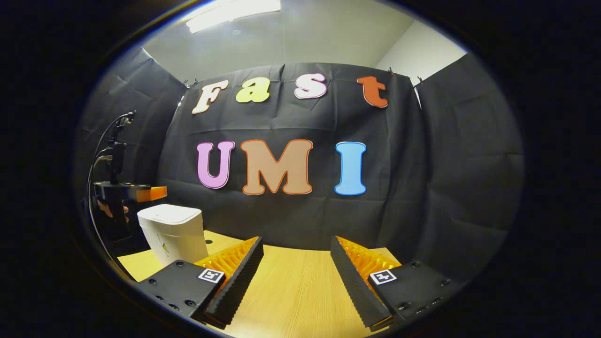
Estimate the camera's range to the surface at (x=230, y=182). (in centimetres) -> 79.7 centimetres.
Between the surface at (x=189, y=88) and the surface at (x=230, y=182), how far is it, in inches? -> 44.4 inches.
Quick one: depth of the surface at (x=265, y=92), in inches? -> 31.5 inches.
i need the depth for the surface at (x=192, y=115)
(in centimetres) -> 83.4 centimetres.
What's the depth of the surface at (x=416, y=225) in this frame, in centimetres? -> 66.6 centimetres.
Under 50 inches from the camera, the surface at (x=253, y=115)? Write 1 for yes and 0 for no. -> 1
